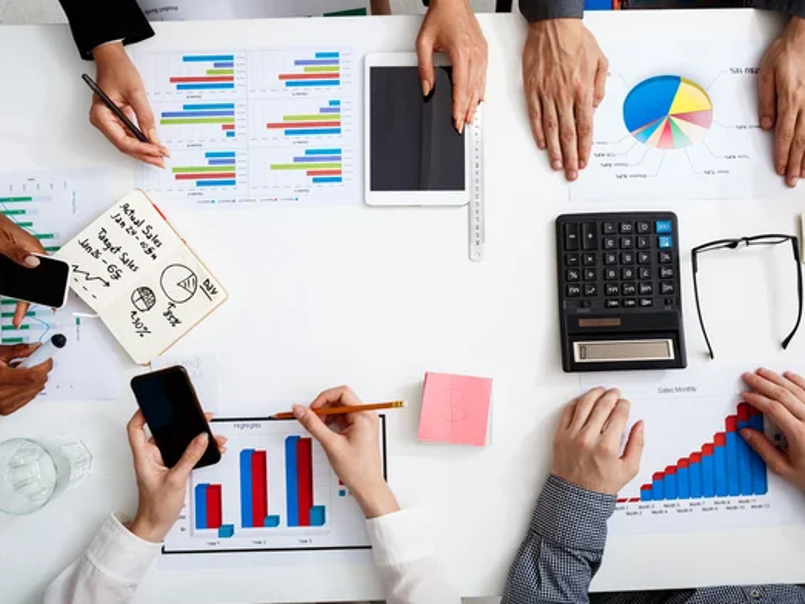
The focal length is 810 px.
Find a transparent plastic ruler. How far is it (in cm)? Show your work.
Location: (476, 191)
Edges: (476, 261), (479, 107)
Size in pixels = √((479 − 476)² + (261 − 107)²) = 154 px
Real size ≈ 20.2 cm
Distance from the camera = focal length × real size ÷ size in pixels = 810 × 20.2 ÷ 154 = 106.2 cm
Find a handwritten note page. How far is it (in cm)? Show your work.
Location: (140, 278)
Edges: (97, 219), (183, 333)
Size in pixels = √((183 − 97)² + (333 − 219)²) = 143 px
Real size ≈ 18.5 cm
Distance from the camera = focal length × real size ÷ size in pixels = 810 × 18.5 ÷ 143 = 104.8 cm
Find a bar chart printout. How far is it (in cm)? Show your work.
Location: (701, 459)
Edges: (584, 376), (787, 524)
Size in pixels = √((787 − 584)² + (524 − 376)²) = 251 px
Real size ≈ 32.5 cm
Distance from the camera = focal length × real size ÷ size in pixels = 810 × 32.5 ÷ 251 = 104.9 cm
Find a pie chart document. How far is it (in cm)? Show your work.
Location: (681, 125)
Edges: (593, 145), (756, 108)
Size in pixels = √((756 − 593)² + (145 − 108)²) = 167 px
Real size ≈ 22.2 cm
Distance from the camera = focal length × real size ÷ size in pixels = 810 × 22.2 ÷ 167 = 107.7 cm
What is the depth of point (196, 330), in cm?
105.2
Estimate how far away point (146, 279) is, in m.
1.049
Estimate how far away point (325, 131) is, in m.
1.067
